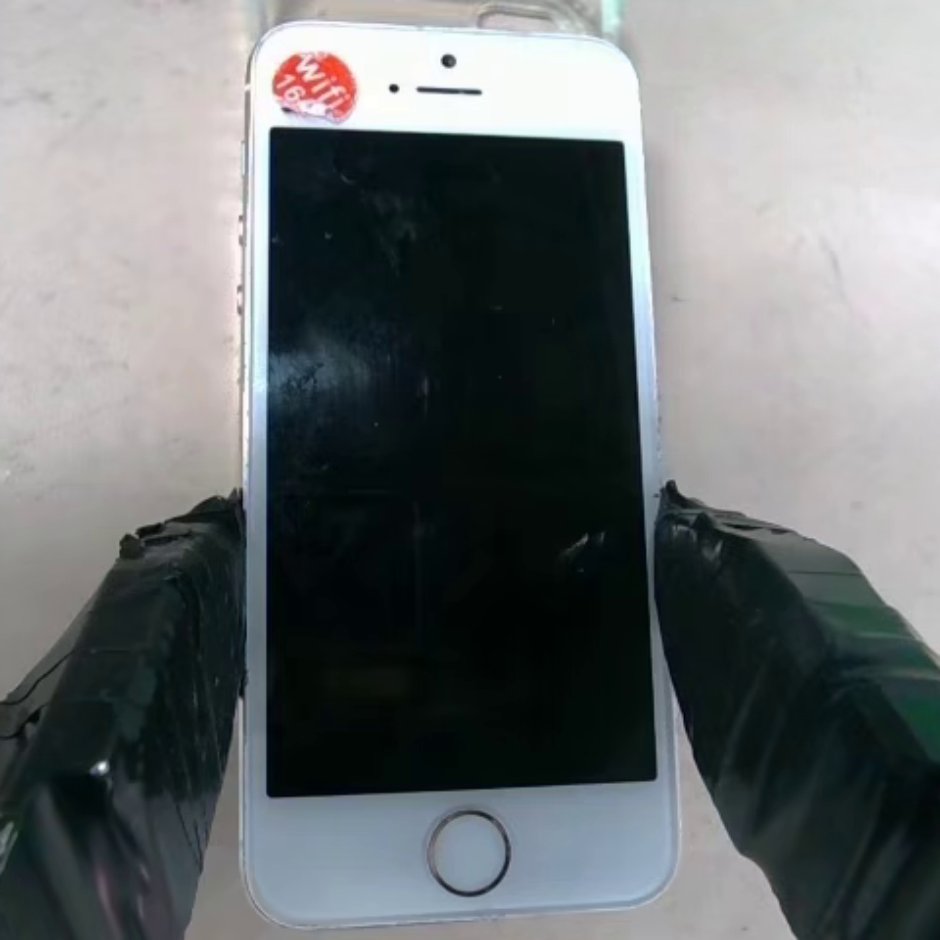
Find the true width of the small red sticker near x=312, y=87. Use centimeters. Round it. approx. 1 centimeter
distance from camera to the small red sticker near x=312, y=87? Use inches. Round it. approx. 4 inches
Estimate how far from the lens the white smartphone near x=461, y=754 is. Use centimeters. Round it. approx. 9 centimeters
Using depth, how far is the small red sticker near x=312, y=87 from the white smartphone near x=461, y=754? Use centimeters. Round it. approx. 9 centimeters
